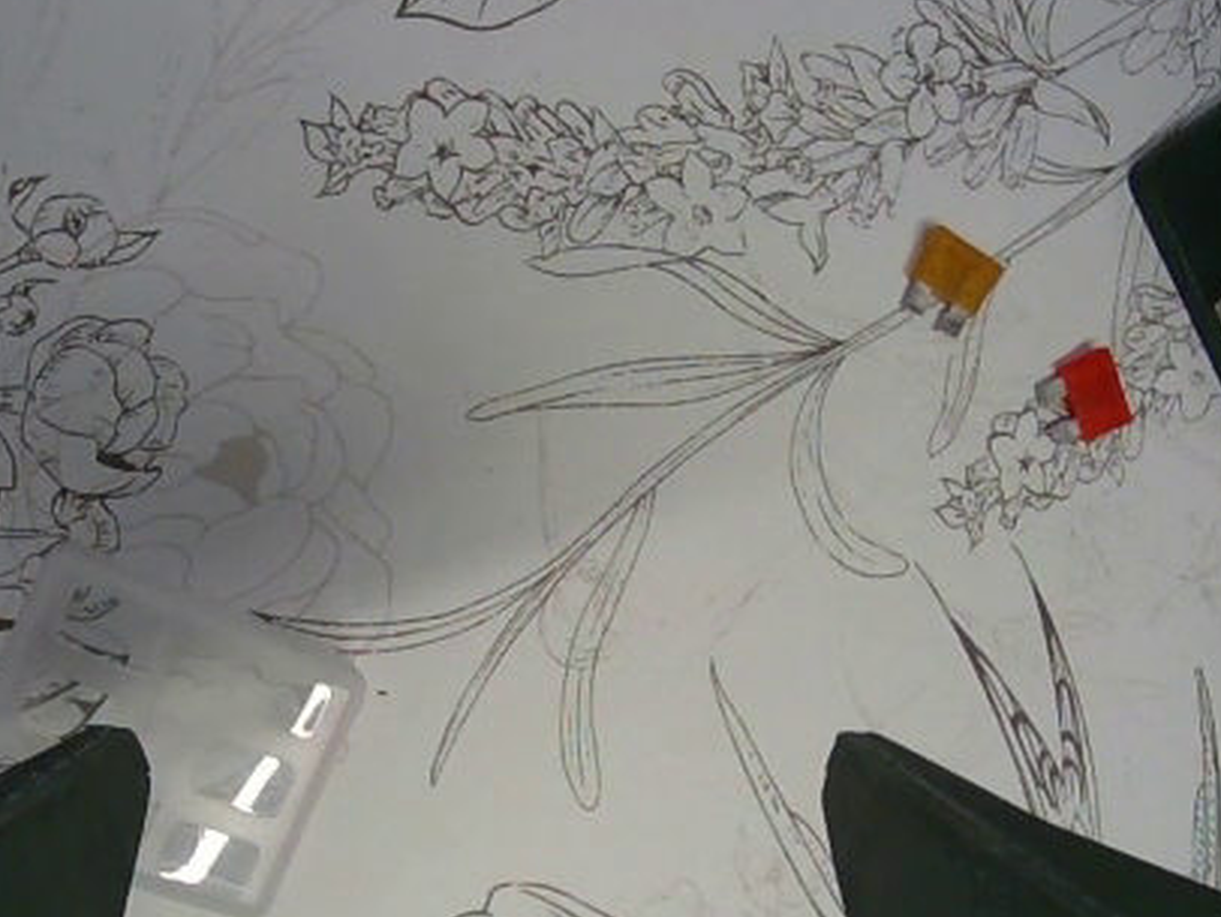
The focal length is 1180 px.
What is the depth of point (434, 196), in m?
0.23
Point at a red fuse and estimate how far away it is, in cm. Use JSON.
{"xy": [1084, 395], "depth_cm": 26.6}
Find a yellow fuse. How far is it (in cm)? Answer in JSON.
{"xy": [951, 275], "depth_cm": 25.5}
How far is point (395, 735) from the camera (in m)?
0.23
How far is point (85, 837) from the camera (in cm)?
12.9
